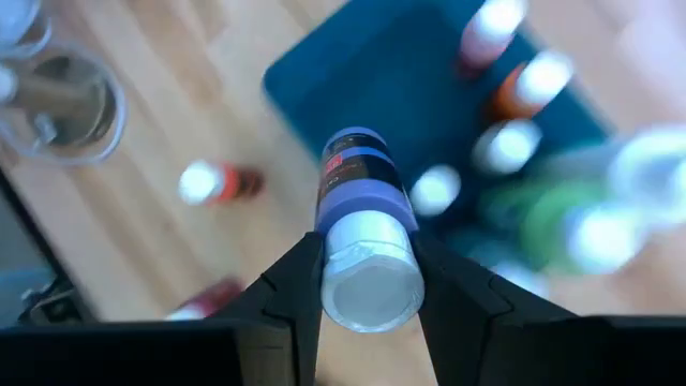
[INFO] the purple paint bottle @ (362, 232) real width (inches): 1.1
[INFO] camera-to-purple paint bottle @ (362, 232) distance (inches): 3.6
